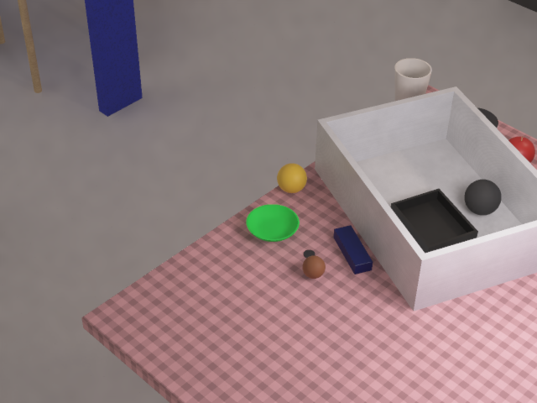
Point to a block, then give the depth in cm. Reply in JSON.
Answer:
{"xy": [352, 249], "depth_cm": 167.0}

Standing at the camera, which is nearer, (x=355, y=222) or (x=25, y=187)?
(x=355, y=222)

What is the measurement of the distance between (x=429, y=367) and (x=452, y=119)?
1.931ft

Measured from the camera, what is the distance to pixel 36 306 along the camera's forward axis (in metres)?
2.664

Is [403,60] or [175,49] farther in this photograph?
[175,49]

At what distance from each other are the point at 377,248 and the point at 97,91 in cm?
184.8

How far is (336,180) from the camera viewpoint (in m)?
1.775

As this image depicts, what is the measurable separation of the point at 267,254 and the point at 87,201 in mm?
1428

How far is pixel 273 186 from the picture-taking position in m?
3.060

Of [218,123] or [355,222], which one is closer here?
[355,222]

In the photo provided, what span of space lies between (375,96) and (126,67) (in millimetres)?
892

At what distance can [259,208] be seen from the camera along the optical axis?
5.751 feet

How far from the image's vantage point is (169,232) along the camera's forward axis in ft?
9.503

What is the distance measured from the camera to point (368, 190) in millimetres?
1645

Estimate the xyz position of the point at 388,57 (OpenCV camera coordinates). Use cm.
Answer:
(45.5, -54.8, 363.2)

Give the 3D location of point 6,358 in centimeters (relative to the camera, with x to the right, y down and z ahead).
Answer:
(-69.4, 41.4, 252.7)

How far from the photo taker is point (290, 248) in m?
1.704

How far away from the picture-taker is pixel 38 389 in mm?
2451
